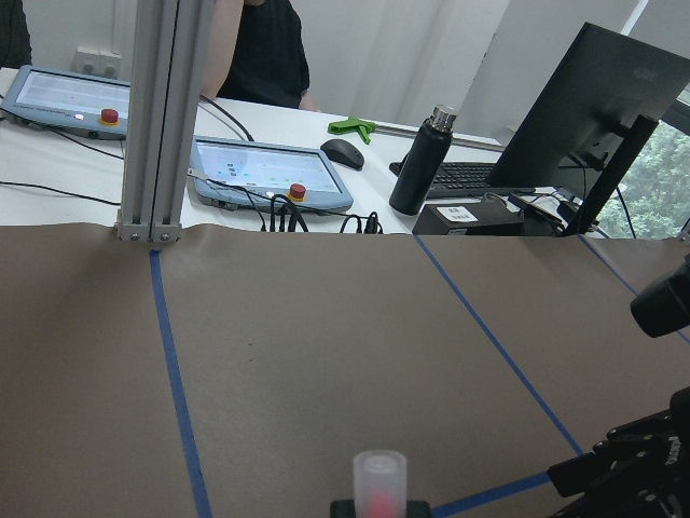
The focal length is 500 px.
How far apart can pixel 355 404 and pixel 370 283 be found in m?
0.201

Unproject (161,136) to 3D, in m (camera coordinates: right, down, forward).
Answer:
(-0.186, -0.126, 0.507)

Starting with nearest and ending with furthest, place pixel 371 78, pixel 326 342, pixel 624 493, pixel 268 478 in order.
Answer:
1. pixel 624 493
2. pixel 268 478
3. pixel 326 342
4. pixel 371 78

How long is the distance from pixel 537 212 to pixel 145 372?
98.2cm

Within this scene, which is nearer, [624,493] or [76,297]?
[624,493]

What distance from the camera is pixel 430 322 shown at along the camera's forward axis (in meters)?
0.636

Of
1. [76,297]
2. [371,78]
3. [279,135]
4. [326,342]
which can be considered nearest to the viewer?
[76,297]

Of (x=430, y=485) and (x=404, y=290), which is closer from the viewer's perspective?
(x=430, y=485)

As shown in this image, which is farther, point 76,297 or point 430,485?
point 76,297

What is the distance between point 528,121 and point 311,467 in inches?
28.58

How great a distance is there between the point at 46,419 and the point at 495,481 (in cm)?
39.5

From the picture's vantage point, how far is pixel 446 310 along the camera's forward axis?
0.668 m

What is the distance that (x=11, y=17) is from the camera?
1104mm

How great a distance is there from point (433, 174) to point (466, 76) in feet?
4.679

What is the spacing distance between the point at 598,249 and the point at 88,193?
928mm

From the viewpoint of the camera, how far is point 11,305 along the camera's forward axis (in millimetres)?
458

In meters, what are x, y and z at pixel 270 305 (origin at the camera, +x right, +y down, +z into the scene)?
(-0.085, 0.051, 0.566)

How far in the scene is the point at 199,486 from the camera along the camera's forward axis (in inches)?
15.19

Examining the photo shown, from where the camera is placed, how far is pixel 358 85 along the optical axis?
2653mm

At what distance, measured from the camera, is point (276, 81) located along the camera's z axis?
149.0 centimetres

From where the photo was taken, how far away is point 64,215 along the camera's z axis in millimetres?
739

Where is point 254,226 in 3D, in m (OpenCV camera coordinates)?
(-0.155, -0.060, 0.862)

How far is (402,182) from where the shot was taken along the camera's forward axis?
3.437 feet
